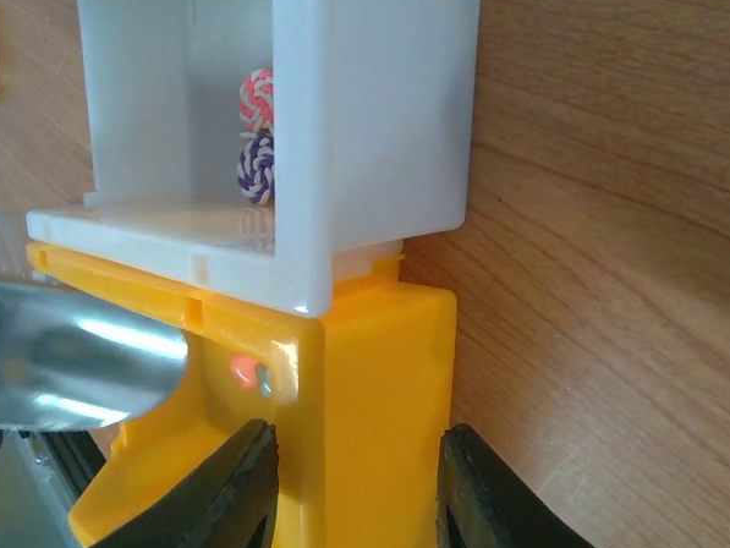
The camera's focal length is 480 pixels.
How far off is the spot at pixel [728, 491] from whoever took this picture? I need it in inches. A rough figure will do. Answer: 5 in
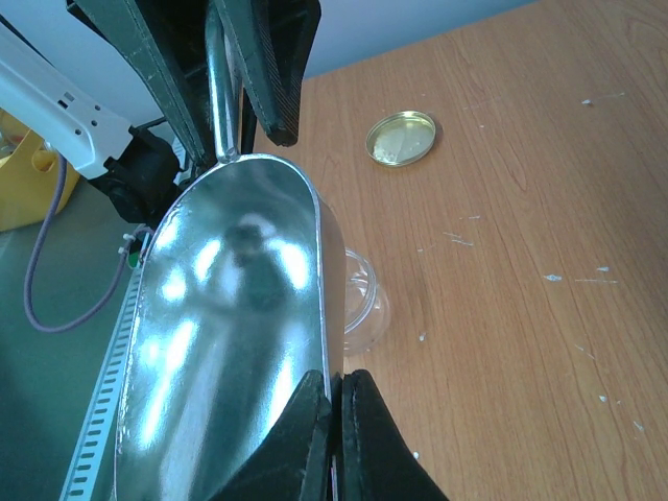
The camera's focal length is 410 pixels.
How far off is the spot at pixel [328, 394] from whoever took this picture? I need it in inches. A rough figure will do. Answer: 3 in
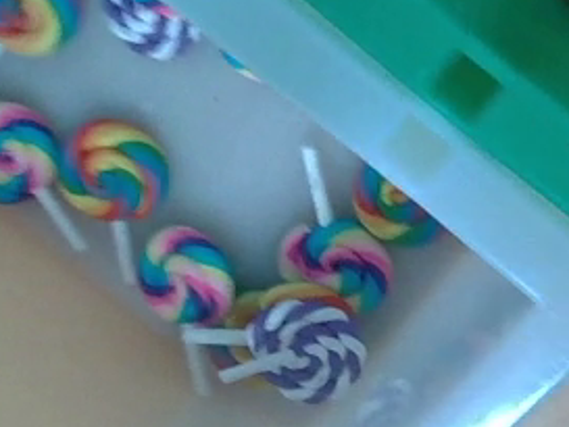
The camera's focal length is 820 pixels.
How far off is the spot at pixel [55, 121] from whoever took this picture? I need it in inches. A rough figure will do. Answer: 8 in
